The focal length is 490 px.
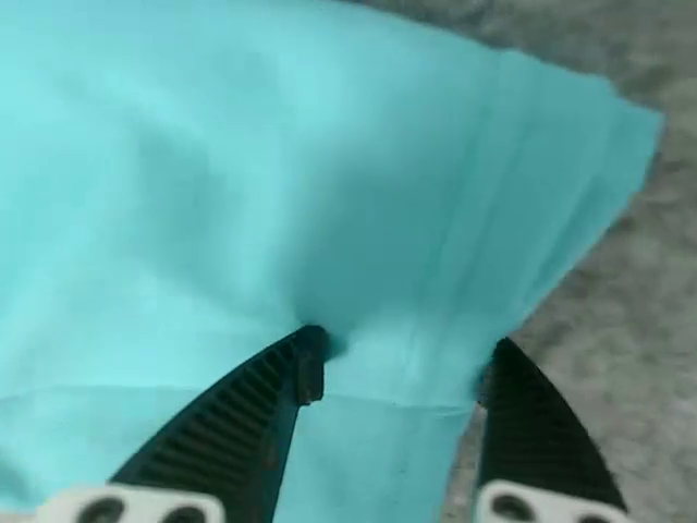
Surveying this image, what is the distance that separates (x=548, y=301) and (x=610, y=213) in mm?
23

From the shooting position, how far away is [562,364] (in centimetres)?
11.8

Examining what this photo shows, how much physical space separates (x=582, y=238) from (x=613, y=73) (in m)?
0.030

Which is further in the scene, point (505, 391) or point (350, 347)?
point (350, 347)

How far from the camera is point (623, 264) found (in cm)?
10.0

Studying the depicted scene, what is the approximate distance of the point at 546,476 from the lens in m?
0.080

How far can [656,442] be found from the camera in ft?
0.431

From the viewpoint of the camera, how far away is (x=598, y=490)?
77 mm

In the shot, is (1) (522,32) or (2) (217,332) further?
(2) (217,332)

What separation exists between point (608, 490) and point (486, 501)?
0.79 inches

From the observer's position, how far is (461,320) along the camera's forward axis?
0.110 m

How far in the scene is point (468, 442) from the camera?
137mm

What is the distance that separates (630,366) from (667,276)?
0.027 metres

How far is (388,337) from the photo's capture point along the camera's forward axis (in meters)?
0.117

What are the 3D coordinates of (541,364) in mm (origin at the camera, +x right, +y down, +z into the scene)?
(44, 25, 118)

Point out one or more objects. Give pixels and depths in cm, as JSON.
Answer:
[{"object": "teal shirt", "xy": [219, 163], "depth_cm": 9.8}]

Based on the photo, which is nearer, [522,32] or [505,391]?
[522,32]

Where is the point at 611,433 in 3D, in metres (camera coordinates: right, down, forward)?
(0.067, 0.045, 0.130)
